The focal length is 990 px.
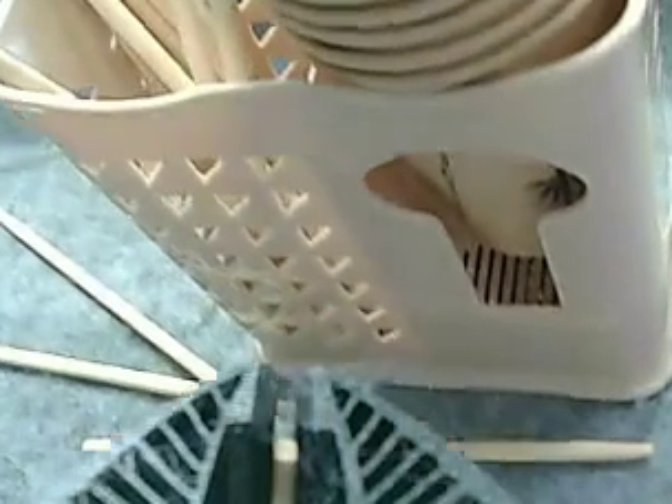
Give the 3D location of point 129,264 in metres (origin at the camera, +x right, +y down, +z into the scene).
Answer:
(-0.081, 0.005, 0.393)

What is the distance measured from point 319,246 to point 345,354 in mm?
77

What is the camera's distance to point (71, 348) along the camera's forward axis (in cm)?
38.1

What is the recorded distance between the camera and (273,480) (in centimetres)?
12.3

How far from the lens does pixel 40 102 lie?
8.67 inches

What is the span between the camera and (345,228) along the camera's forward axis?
0.811 ft

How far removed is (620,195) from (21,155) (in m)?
0.31

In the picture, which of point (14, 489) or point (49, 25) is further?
point (14, 489)

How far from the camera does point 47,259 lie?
1.331ft

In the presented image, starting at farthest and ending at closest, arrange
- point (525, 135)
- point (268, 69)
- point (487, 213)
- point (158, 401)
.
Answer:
point (158, 401), point (268, 69), point (487, 213), point (525, 135)

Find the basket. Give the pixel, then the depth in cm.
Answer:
[589,248], 23.3 cm

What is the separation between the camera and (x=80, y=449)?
0.36m

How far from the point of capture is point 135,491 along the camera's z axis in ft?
0.34

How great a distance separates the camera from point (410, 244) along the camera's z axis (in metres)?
0.25

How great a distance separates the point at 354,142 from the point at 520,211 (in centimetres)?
4.9

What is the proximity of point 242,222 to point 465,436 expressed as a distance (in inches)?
4.36

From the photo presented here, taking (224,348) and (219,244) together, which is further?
(224,348)

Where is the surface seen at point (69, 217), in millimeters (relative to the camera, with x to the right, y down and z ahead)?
(-111, -14, 416)
